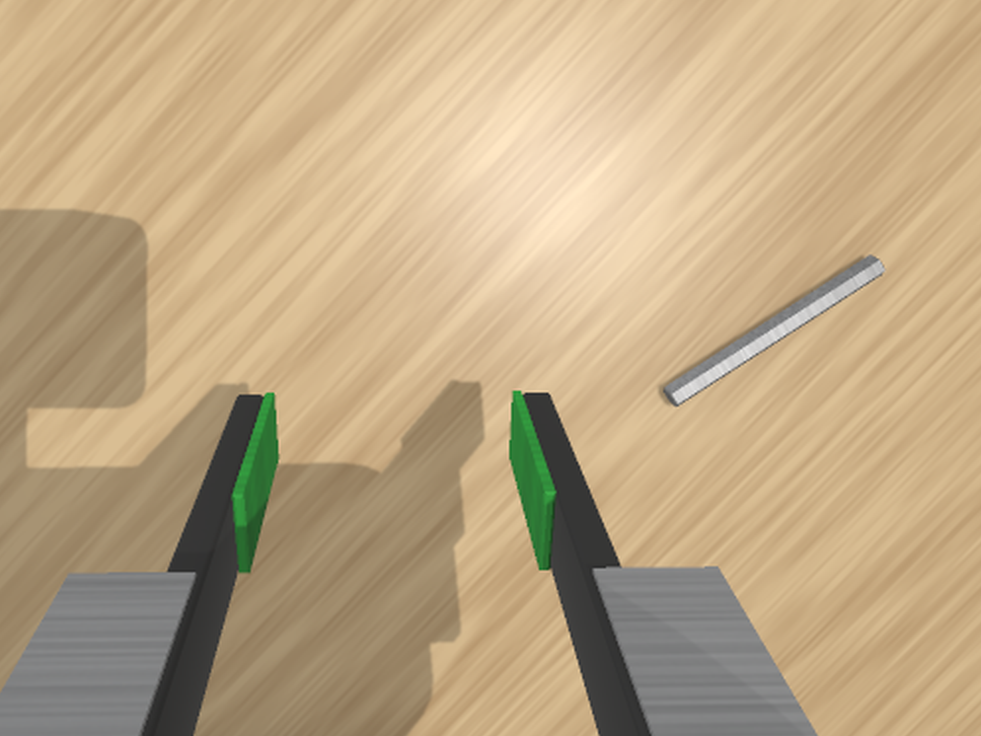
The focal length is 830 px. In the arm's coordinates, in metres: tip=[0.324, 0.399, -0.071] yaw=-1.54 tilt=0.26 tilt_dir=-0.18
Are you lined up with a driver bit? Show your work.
Driver bit: pixel (774, 330)
Spot straight below the gripper: (386, 397)
Error right in the image ≈ 0.081 m
Error up in the image ≈ 0.013 m
Image right, in the arm's axes = (cos(yaw), sin(yaw)) = (cos(-1.54), sin(-1.54)) = (0.031, -1.000)
Image up, in the arm's axes = (-sin(yaw), cos(yaw)) = (1.000, 0.031)
Move = error right × image right + error up × image up = 0.081 × (0.031, -1.000) + 0.013 × (1.000, 0.031) = (0.016, -0.081) m
Goal = tip + move = (0.324, 0.399) + (0.016, -0.081) = (0.340, 0.318) m
Distance to move = √(0.016² + (-0.081)²) = 0.083 m
Lined up (within 0.02 m)? 0.083 ≥ 0.02, so no
